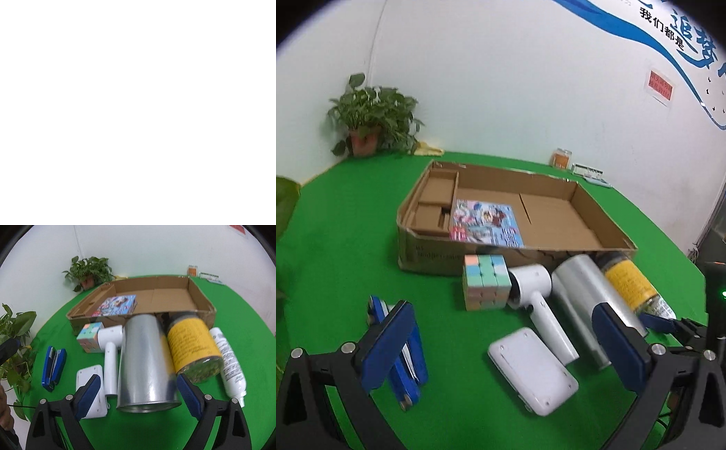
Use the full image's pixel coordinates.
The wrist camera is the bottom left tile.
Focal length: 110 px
[INFO] less depth (the point at (148, 295) vs the corrugated cardboard box @ (203, 301)): the corrugated cardboard box @ (203, 301)
[INFO] depth reading for the glossy blue stapler @ (54, 368): 22.9 centimetres
[INFO] distance the glossy blue stapler @ (54, 368) to the point at (131, 401): 26.2 centimetres
[INFO] the point at (135, 378) camera range: 11.7 centimetres
[INFO] the point at (136, 364) z-depth: 12.9 centimetres
[INFO] the point at (131, 401) depth: 10.0 centimetres
[INFO] distance camera to the point at (106, 265): 78.6 centimetres
[INFO] the point at (172, 281) camera range: 42.0 centimetres
